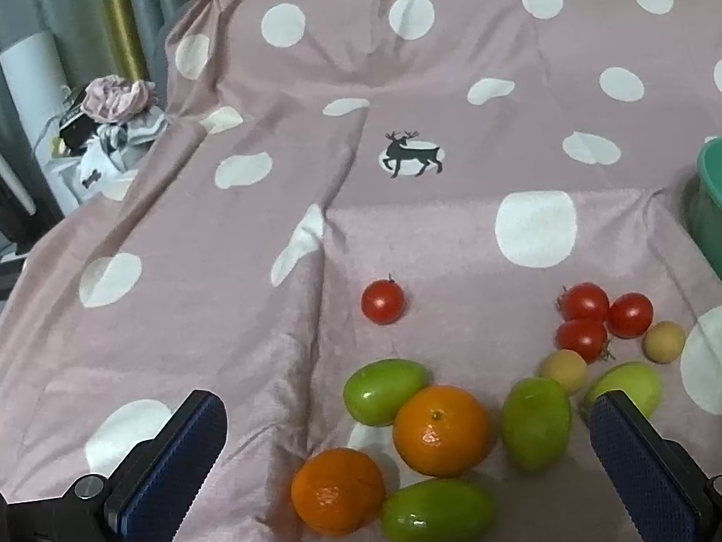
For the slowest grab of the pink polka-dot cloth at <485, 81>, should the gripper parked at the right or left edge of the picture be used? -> left
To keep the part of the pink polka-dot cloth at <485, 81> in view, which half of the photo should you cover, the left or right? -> left
